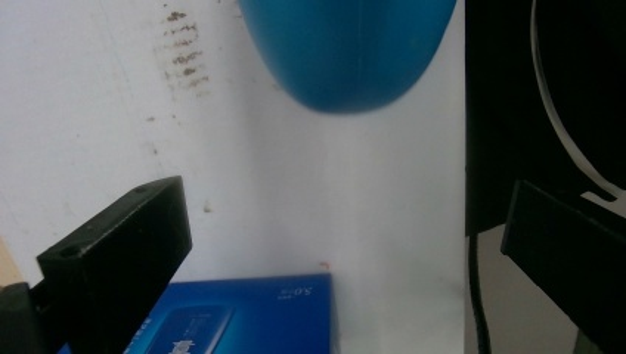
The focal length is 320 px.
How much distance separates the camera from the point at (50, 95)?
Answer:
30.0 cm
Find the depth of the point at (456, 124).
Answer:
28.4 cm
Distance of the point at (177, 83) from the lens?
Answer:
28.9 cm
